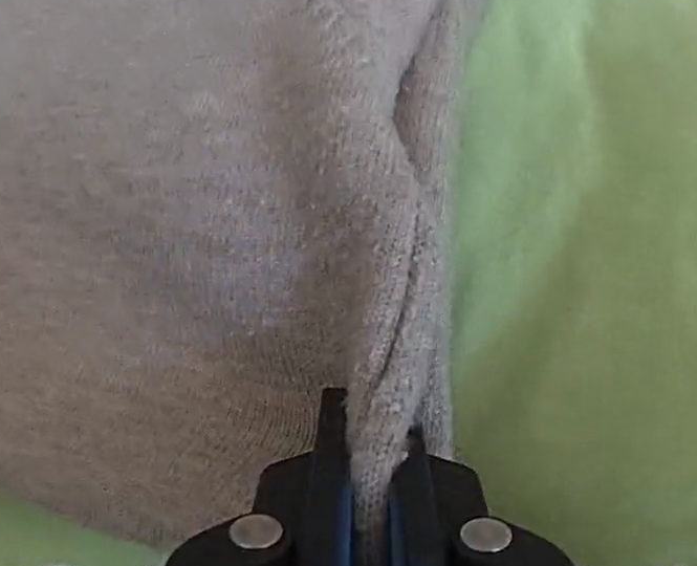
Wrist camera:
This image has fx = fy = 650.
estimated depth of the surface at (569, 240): 15 centimetres
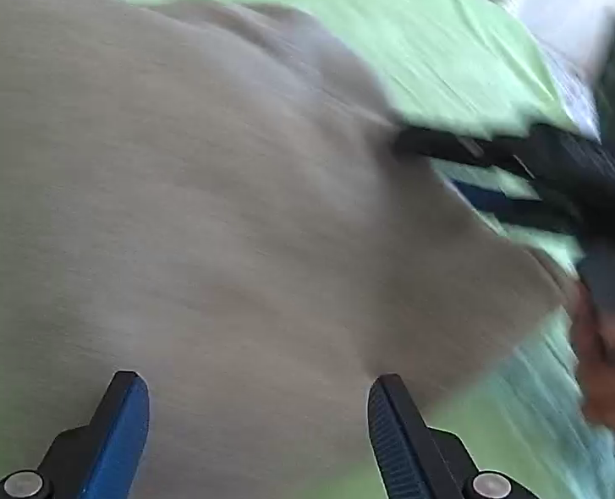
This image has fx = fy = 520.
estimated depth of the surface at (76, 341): 14 centimetres
